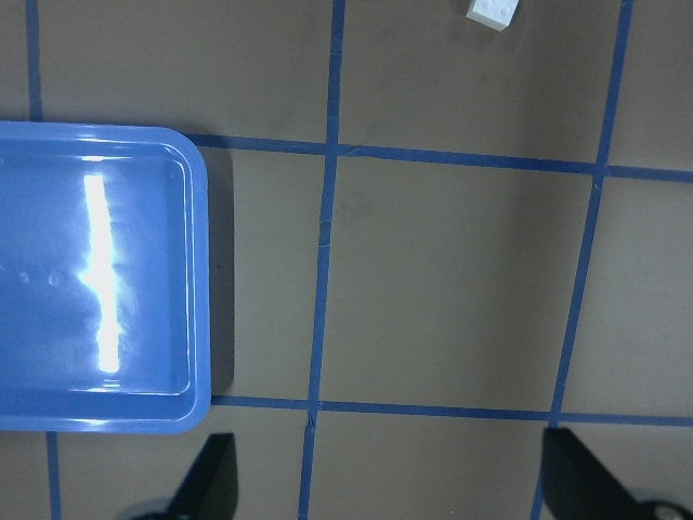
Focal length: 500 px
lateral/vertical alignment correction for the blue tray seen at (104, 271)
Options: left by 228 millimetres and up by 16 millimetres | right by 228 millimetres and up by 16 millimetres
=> left by 228 millimetres and up by 16 millimetres
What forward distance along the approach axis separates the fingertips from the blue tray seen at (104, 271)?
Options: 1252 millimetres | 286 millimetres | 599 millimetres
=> 286 millimetres
